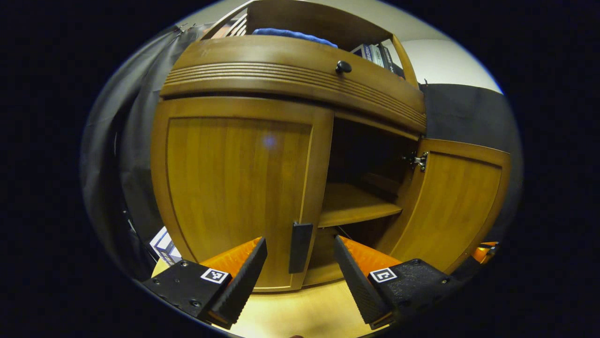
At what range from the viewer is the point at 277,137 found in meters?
0.19

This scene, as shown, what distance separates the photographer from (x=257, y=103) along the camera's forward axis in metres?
0.16

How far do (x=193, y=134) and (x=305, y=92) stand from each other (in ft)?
0.53

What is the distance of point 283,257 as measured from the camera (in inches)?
9.84

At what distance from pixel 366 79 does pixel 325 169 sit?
18.8cm

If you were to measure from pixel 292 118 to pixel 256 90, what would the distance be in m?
0.06

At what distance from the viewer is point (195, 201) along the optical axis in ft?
0.58

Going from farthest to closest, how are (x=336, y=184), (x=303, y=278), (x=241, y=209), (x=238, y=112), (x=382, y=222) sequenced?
(x=336, y=184) → (x=382, y=222) → (x=303, y=278) → (x=241, y=209) → (x=238, y=112)

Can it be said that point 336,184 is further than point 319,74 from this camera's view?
Yes

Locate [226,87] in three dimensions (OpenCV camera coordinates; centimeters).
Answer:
(-9.3, -12.0, 14.5)

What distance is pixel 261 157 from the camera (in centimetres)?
19.2

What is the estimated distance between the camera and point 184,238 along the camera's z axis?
184mm

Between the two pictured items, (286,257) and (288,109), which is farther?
(286,257)

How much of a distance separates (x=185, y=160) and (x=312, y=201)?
7.92 inches

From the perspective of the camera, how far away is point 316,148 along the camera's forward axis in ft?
0.68

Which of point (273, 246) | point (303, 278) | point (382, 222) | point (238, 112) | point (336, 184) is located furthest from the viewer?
point (336, 184)

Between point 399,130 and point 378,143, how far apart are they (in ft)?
0.55

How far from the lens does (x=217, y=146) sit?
0.560ft

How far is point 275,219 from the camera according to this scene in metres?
0.22

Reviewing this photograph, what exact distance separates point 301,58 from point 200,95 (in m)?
0.15

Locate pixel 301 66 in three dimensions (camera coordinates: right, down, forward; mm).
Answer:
(2, -165, 161)

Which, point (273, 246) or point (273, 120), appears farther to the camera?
point (273, 246)

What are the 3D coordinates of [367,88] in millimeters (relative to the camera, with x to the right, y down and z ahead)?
(110, -152, 191)
